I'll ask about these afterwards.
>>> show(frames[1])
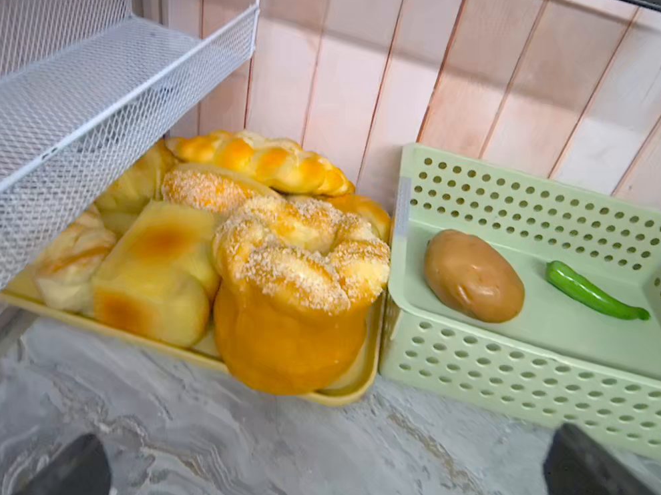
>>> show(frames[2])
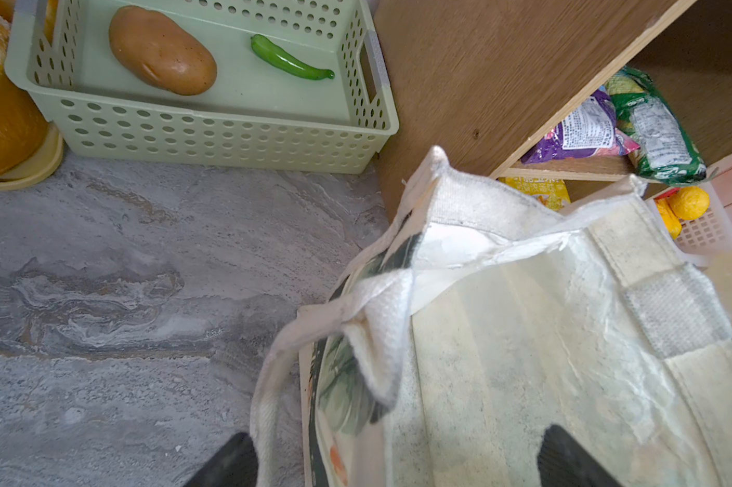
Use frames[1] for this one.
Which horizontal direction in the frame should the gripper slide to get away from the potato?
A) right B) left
B
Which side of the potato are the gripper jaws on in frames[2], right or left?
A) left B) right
B
